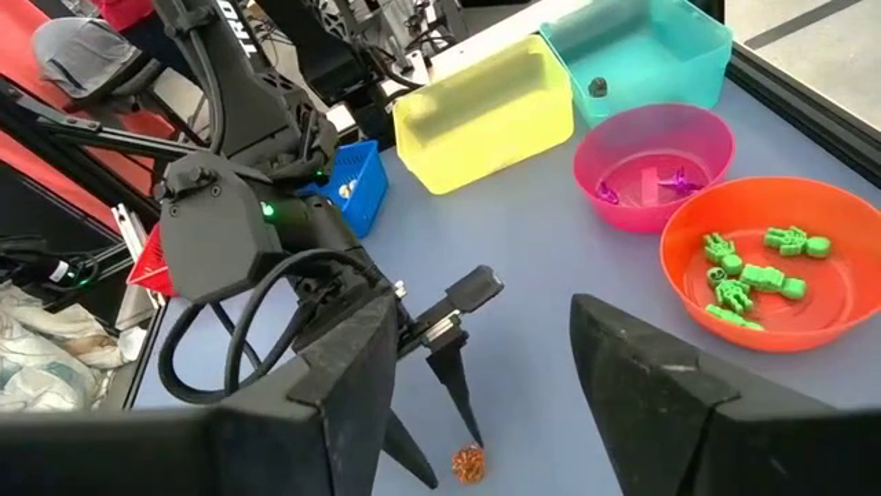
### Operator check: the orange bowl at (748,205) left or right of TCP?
right

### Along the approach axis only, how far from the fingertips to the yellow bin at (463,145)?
~0.359m

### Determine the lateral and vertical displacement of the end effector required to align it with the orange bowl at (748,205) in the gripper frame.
right: 0.206m, then down: 0.029m

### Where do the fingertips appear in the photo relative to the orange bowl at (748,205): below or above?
below

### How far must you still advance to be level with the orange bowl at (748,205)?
~0.205m

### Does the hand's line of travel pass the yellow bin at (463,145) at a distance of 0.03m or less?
yep

